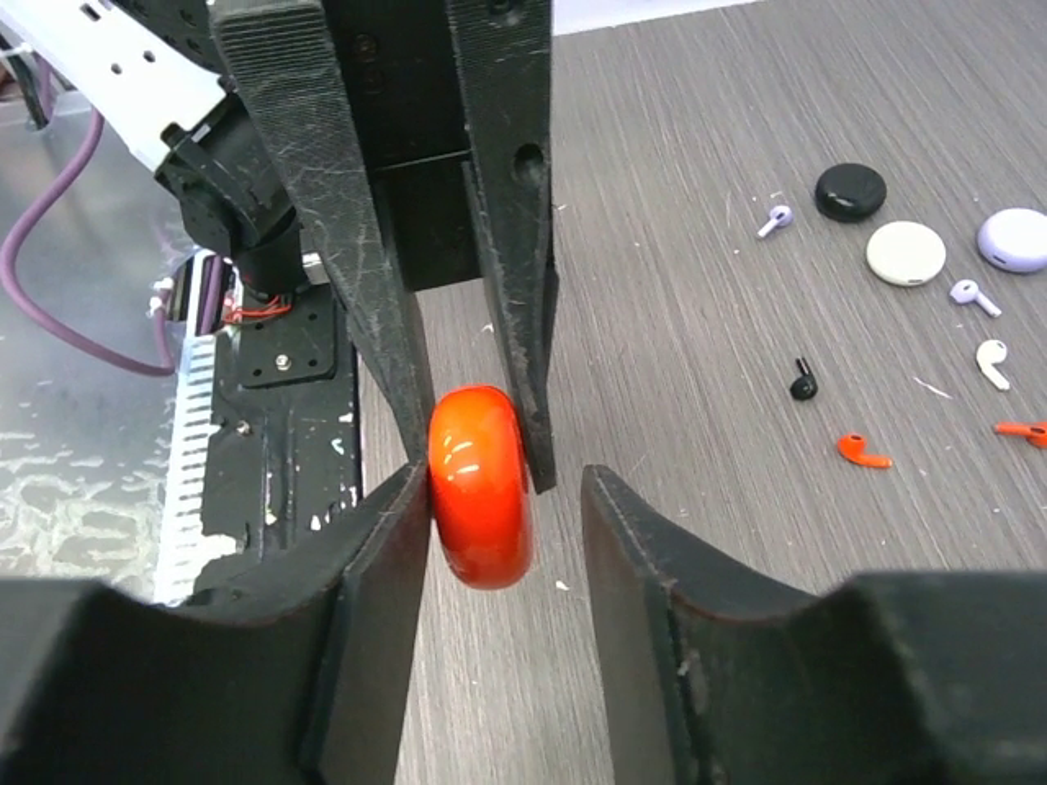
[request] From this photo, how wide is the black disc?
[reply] 48 mm.
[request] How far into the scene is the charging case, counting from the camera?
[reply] 433 mm.
